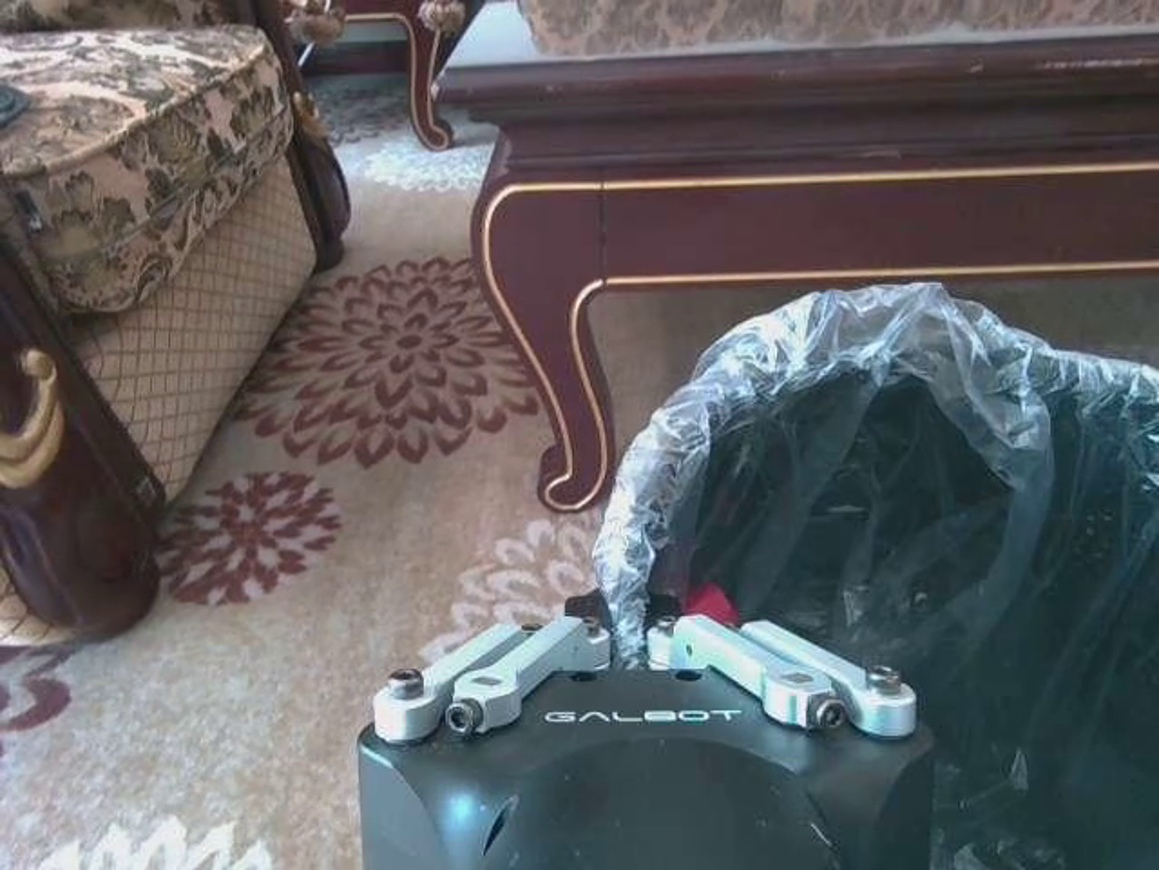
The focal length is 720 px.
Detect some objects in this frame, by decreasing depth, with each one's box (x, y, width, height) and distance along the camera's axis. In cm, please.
- floral upholstered armchair: [0, 0, 350, 645]; 75.8 cm
- dark wooden table: [438, 0, 721, 511]; 59.6 cm

